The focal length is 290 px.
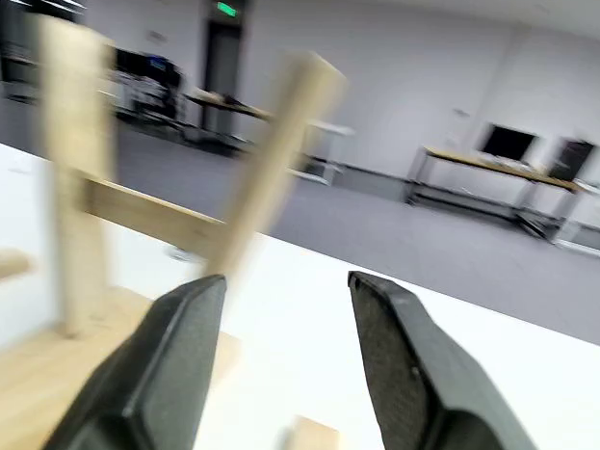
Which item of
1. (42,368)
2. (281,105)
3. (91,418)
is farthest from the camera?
(42,368)

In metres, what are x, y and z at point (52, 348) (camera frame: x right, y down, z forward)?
(-0.190, 0.094, 0.216)

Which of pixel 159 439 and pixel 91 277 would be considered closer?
pixel 159 439

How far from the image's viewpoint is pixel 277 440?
0.194 meters

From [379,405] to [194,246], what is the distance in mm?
139

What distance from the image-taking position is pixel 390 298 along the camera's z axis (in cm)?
7.3

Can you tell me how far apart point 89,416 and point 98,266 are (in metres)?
0.206

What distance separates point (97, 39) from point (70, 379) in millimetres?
218

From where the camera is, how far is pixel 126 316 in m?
0.248

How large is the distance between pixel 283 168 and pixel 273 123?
21 mm

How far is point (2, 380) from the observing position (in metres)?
0.188

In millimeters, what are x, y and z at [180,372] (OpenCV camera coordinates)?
(-27, 33, 63)

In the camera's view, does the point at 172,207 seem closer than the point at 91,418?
No

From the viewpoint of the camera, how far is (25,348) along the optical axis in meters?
0.213

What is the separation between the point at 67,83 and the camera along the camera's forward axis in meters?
0.163

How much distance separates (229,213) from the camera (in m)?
0.163

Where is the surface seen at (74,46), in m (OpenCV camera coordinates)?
(-0.119, -0.094, 0.159)

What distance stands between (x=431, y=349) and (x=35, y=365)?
27.2cm

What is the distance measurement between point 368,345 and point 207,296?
1.89 inches

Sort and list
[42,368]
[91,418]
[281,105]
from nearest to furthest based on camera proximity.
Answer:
[91,418] → [281,105] → [42,368]

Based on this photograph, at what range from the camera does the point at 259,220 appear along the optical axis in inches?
6.52

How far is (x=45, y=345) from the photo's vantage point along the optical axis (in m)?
0.218
